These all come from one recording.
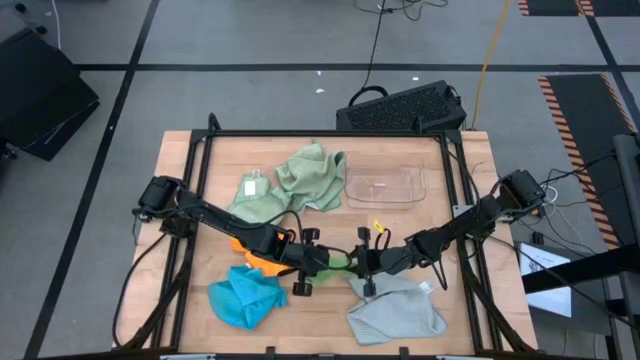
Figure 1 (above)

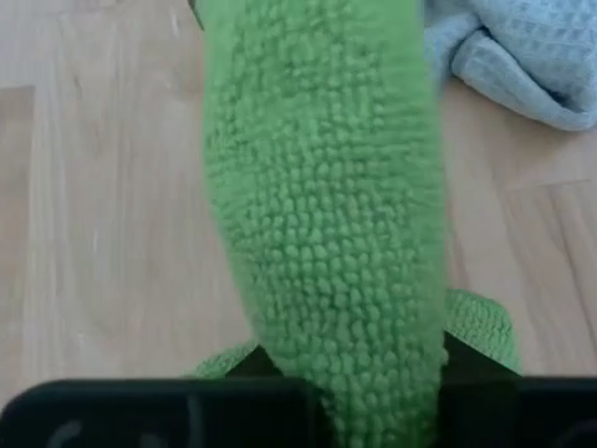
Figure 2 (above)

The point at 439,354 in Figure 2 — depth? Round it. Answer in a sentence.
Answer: It's roughly 6 cm from the lens.
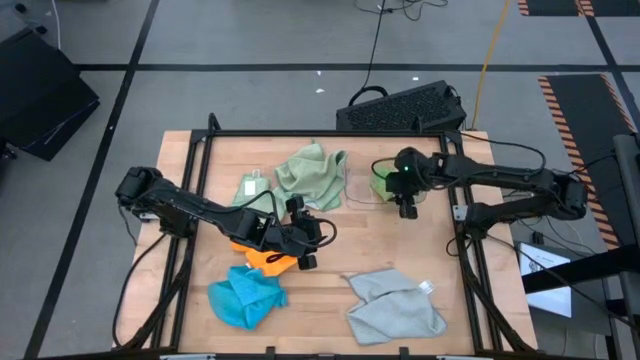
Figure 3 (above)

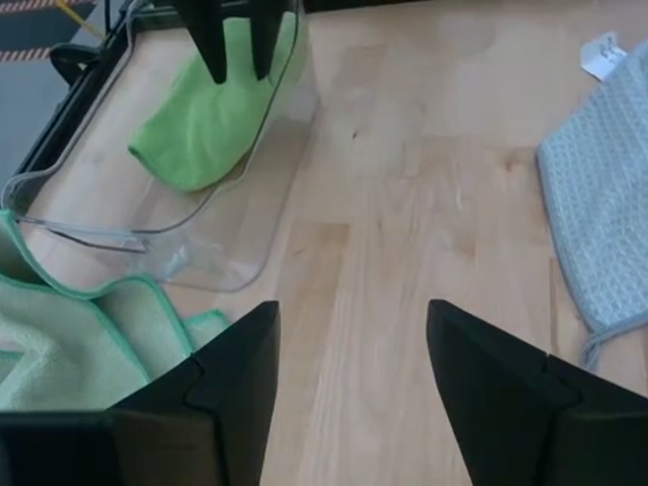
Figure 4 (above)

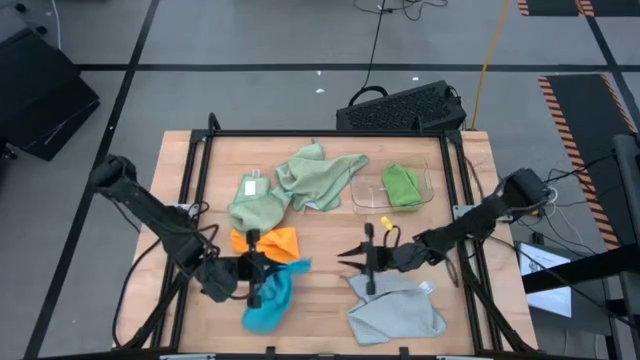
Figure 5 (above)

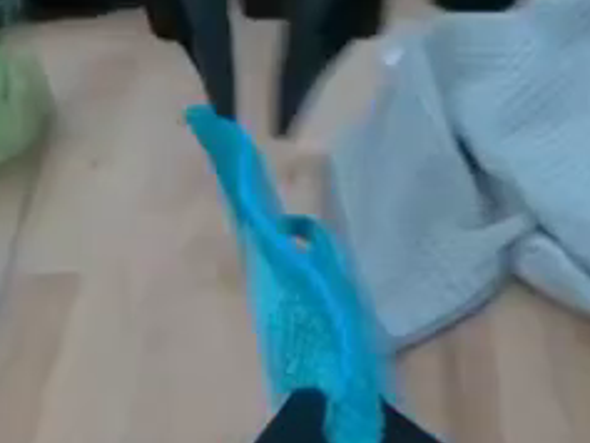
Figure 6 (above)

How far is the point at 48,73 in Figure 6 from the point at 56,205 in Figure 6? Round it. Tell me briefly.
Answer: Roughly 15 cm in a straight line.
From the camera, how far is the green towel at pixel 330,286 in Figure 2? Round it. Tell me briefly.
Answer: Somewhere near 6 cm.
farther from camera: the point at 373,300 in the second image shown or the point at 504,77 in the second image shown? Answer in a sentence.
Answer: It's the point at 504,77 in the second image shown.
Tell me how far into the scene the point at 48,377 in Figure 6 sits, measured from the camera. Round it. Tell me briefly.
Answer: Somewhere near 38 cm.
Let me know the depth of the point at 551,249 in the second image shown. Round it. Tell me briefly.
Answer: Roughly 18 cm from the viewpoint.
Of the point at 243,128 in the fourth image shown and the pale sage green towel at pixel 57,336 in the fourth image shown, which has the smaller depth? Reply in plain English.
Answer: Going with the pale sage green towel at pixel 57,336 in the fourth image shown.
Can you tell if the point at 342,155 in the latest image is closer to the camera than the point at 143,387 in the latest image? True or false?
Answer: false
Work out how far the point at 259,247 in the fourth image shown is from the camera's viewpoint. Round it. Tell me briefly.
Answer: Maybe 35 cm.
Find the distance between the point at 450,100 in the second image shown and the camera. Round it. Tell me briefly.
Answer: About 20 cm from the camera.
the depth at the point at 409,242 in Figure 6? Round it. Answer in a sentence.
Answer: That's 39 cm.
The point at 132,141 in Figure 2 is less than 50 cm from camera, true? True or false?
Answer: true
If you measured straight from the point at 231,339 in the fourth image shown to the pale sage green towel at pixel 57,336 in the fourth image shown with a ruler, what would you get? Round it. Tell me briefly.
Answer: Straight line: 29 cm.
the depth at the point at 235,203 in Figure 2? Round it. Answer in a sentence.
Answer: I'd estimate 7 cm.
